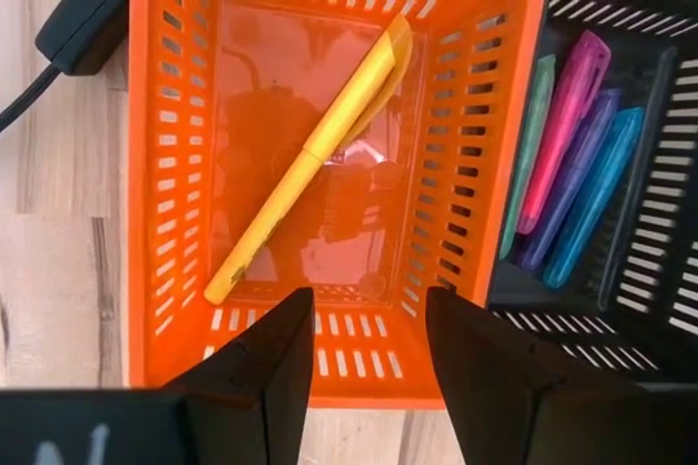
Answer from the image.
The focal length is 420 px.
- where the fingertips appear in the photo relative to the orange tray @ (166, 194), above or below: Below.
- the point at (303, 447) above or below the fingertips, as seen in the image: Below.
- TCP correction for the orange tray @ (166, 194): Left 2.5 in and up 0.9 in.
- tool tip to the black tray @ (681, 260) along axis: 2.8 in.
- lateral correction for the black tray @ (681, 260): Right 5.6 in.
